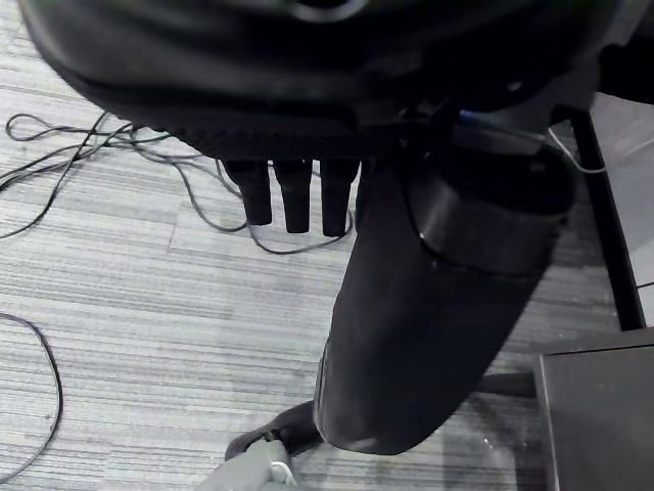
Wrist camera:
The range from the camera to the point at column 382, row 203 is 6 cm.
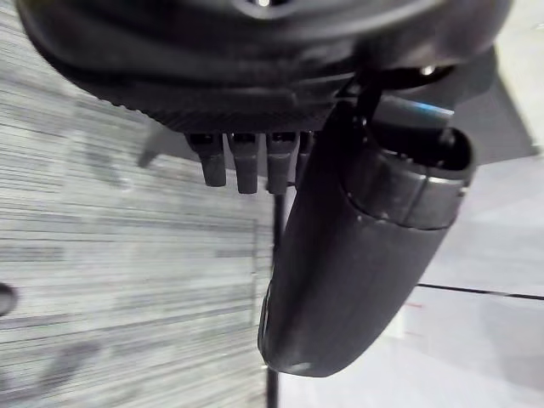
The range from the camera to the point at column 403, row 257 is 5 cm.
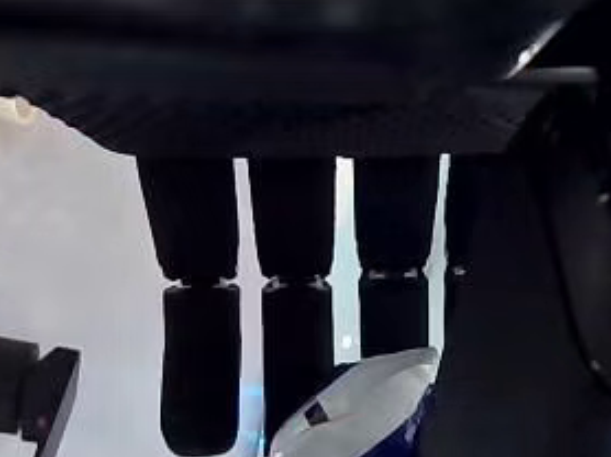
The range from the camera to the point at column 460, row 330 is 6 cm.
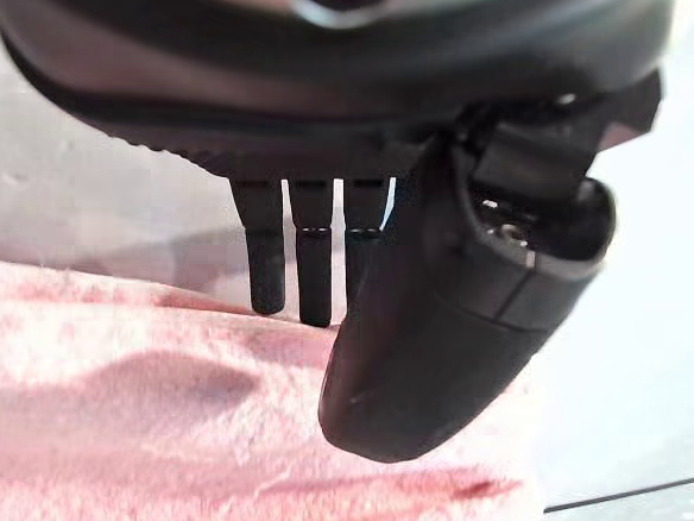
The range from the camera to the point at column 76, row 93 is 5 cm.
